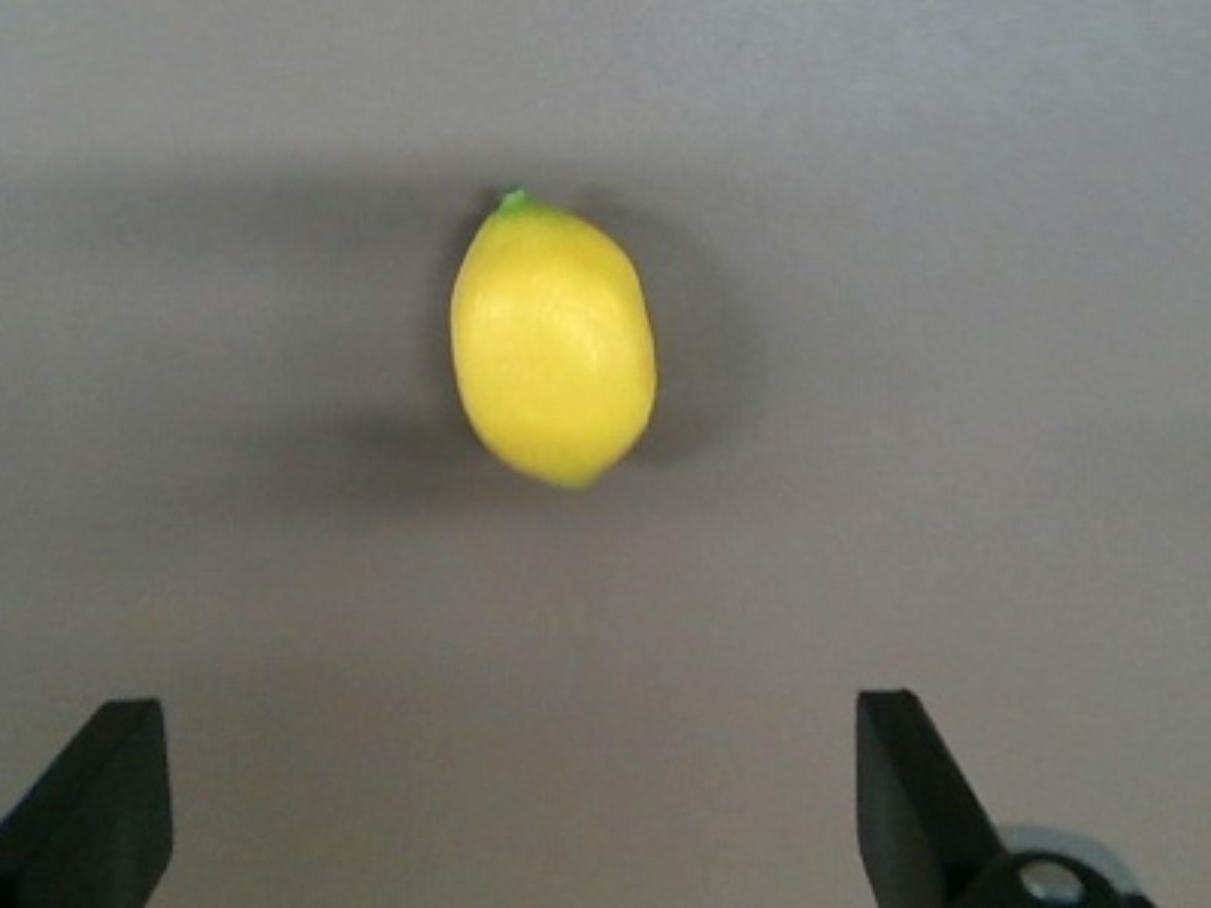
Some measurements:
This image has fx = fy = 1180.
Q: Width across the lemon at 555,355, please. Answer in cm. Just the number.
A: 6.6
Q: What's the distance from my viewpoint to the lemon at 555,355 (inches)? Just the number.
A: 13.1
